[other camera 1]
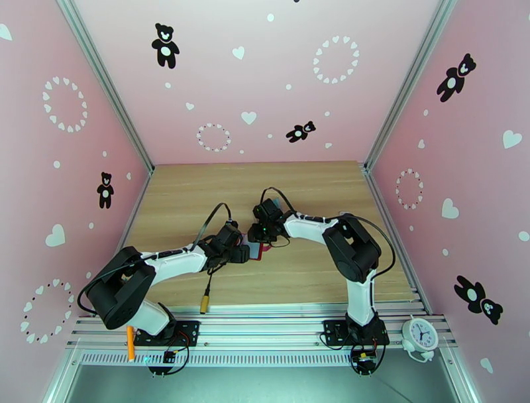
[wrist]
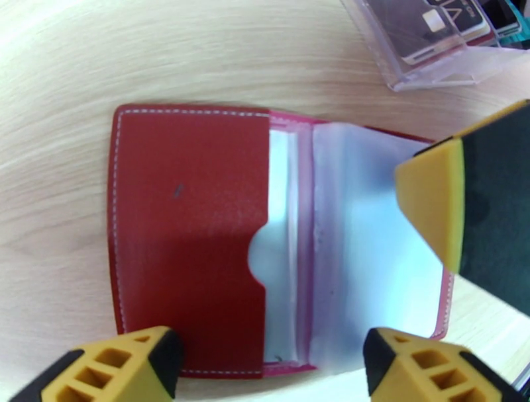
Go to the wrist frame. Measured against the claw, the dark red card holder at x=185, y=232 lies left.
